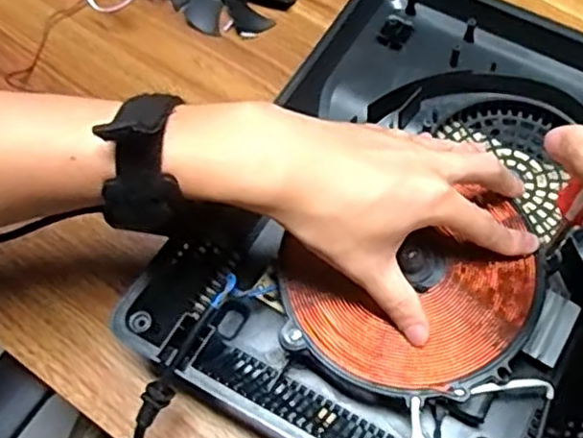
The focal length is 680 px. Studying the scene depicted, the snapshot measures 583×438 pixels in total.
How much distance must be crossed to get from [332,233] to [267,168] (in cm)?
4.9

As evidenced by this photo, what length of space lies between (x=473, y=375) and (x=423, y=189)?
111 mm

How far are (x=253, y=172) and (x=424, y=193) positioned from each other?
0.296 feet

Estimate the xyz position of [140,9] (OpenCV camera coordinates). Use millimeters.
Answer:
(-124, -176, 593)

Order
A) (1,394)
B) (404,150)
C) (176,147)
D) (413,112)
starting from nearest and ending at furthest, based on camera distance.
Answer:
1. (176,147)
2. (404,150)
3. (413,112)
4. (1,394)

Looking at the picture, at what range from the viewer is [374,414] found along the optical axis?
1.320ft

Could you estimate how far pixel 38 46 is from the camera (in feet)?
1.919

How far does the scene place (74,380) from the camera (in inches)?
17.85

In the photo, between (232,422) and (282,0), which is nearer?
(232,422)

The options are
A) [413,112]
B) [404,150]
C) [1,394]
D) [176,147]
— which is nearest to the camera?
[176,147]

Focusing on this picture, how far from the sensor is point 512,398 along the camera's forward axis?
400 mm

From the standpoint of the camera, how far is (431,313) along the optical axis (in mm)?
390

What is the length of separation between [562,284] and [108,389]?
29.5cm

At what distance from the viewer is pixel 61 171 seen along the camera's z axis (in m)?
0.325

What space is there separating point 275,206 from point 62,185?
9.8cm

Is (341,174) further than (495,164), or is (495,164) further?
(495,164)

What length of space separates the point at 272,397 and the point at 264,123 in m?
0.171

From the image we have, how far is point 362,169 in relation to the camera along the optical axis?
341mm

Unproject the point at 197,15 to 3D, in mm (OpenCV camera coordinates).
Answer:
(-75, -166, 575)

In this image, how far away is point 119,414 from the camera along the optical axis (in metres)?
0.440

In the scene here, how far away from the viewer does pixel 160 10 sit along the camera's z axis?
1.944ft

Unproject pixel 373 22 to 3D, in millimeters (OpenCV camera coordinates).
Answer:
(63, -149, 515)

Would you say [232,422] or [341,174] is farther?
[232,422]
